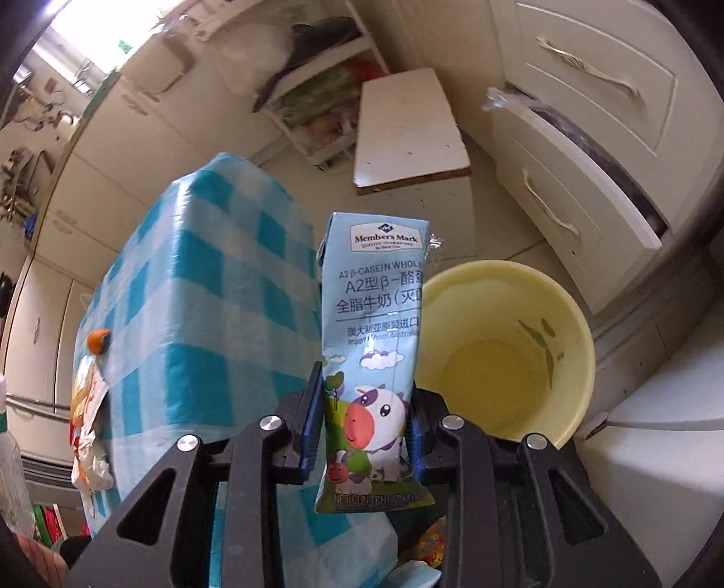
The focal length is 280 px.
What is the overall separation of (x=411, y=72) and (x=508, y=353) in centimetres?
61.1

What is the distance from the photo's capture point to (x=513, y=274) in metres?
0.267

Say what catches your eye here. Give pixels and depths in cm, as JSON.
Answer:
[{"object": "light-blue milk carton", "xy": [373, 344], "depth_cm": 9.9}, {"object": "low white stool", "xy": [412, 131], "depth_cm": 37.6}, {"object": "pale yellow bin", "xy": [512, 353], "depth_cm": 39.5}]

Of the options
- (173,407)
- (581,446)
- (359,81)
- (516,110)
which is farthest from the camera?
(359,81)

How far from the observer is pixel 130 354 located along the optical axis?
189mm

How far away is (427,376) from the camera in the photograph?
15.91 inches

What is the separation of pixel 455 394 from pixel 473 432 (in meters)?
0.361

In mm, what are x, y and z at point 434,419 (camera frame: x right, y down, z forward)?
(23, 37, 82)

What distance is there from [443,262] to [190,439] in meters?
0.567

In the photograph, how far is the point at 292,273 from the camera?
1.235 ft

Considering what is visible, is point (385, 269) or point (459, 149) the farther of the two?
point (459, 149)

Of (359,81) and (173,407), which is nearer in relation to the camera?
(173,407)

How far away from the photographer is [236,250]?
27.4cm

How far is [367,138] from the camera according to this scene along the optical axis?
1.342ft

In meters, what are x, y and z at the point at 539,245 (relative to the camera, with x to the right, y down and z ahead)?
(0.368, -0.120, 0.486)

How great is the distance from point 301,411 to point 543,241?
1.925 ft

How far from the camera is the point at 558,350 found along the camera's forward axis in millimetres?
275

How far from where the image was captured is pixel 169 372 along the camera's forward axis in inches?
5.87
